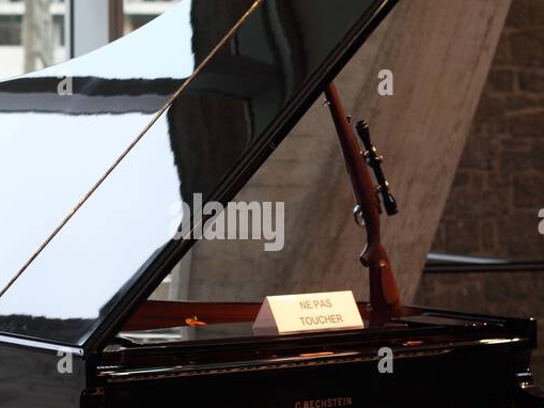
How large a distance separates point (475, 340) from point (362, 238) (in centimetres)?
199

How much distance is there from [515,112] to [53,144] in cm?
645

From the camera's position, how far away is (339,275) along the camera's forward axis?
18.5 feet

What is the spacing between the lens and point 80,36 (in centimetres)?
748

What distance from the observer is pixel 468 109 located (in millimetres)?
5815

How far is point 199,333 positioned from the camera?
3456 mm

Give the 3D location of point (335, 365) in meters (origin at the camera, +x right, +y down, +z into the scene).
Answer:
(0.14, 0.35, 3.33)

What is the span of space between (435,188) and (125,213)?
2.87 m

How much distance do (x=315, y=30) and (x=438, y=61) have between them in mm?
2426

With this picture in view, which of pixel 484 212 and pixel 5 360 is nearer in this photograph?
pixel 5 360

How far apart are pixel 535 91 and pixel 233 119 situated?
6.83 m

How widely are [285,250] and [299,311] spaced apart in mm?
2101

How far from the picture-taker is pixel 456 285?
9.83 meters

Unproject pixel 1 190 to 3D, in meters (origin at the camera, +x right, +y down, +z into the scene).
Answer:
(-0.64, -0.03, 3.63)

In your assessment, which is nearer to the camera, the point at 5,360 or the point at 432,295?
the point at 5,360

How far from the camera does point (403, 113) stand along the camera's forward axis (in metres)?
5.57

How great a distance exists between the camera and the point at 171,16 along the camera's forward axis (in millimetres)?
3796

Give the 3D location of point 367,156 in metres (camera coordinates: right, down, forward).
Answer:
(0.22, -0.11, 3.63)

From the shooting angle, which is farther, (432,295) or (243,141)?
(432,295)

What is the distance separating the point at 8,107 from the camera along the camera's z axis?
4.05 meters

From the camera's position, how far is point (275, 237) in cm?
556
